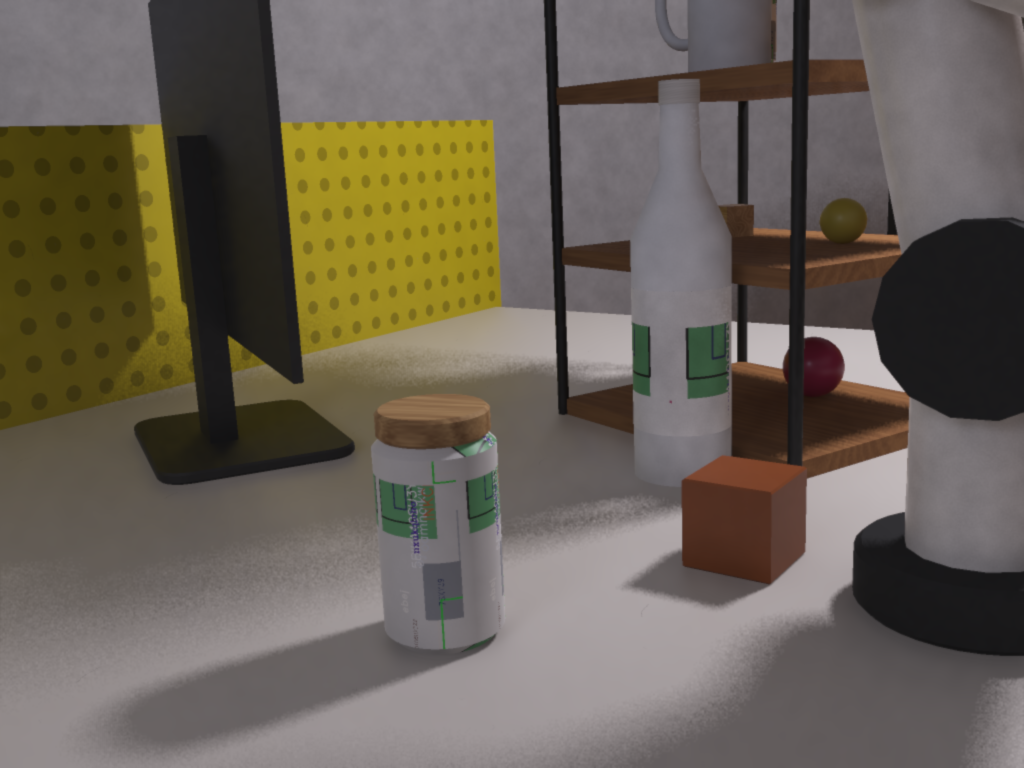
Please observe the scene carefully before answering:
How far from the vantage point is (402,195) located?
5.054 feet

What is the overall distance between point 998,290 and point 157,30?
2.942ft

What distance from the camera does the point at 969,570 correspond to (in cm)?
54.9

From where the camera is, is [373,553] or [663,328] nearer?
[373,553]

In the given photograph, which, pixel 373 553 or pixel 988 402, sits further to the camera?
pixel 373 553

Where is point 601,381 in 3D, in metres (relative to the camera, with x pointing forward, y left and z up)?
(1.176, -0.099, 0.003)

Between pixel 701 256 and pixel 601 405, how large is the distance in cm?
26.6

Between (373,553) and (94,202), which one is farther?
(94,202)

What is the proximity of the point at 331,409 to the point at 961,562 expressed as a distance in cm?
69.8

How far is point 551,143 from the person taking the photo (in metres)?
0.983

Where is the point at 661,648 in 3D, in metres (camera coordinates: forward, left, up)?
(0.555, -0.078, -0.138)

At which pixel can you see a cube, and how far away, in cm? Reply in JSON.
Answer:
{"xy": [744, 518], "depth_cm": 62.6}

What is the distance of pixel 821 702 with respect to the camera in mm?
495

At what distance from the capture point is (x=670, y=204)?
77.5cm

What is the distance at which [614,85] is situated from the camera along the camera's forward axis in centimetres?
90.5

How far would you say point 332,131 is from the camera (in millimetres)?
1416

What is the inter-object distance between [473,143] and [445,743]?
4.282ft

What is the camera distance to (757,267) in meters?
0.803

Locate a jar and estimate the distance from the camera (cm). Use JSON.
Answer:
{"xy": [438, 522], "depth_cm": 53.7}
